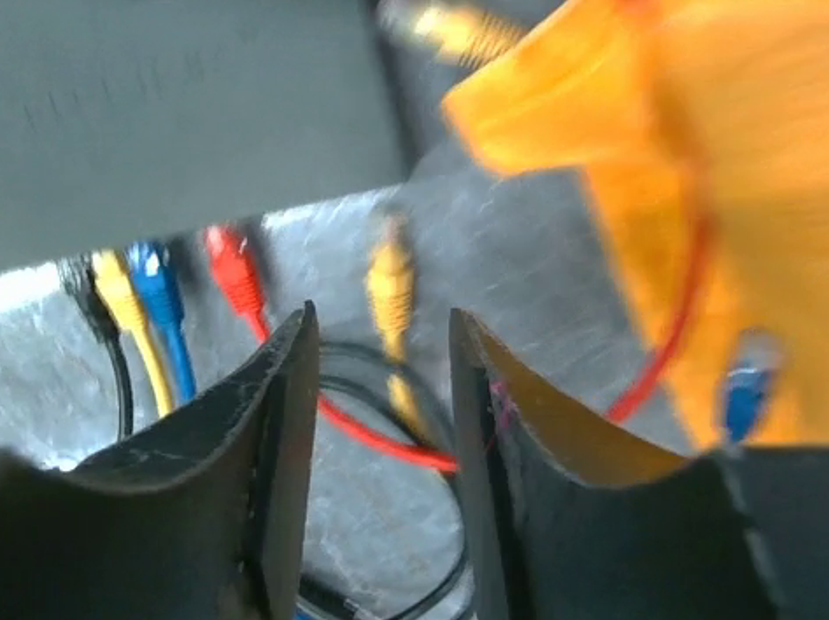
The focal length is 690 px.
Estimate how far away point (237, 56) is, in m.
0.203
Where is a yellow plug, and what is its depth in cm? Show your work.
Position in the image: (468, 37)
Edges: (379, 6), (509, 49)
Apparent size = sqrt((509 - 379)^2 + (49 - 6)^2) = 137 px
True size ≈ 4.4 cm
Distance from the camera = focal length * true size / apparent size = 690 * 4.4 / 137 = 22.2 cm
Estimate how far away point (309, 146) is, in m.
0.210
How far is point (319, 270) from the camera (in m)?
0.252
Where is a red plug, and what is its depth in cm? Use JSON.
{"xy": [233, 270], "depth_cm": 23.8}
